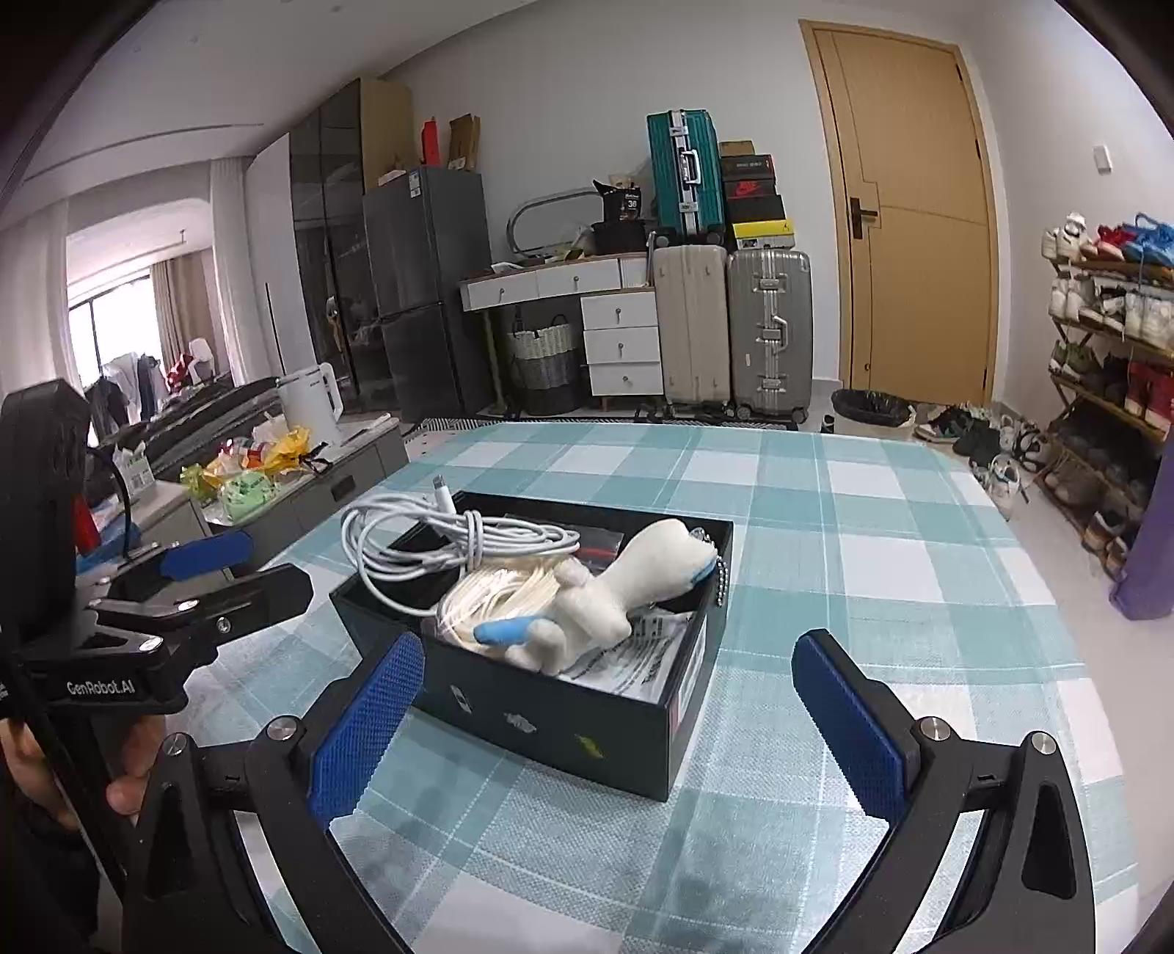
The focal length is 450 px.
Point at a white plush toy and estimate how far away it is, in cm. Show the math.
Position in the image: (662, 564)
Edges: (510, 662), (687, 529)
Apparent span = √((687 − 510)² + (662 − 529)²) = 221 px
Actual span ≈ 8.8 cm
Depth = focal length × actual span / apparent span = 450 × 8.8 / 221 = 17.9 cm
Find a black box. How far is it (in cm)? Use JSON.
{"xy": [743, 210], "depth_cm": 152.7}
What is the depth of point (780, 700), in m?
0.205
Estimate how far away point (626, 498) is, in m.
0.416
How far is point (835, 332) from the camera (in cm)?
195.7
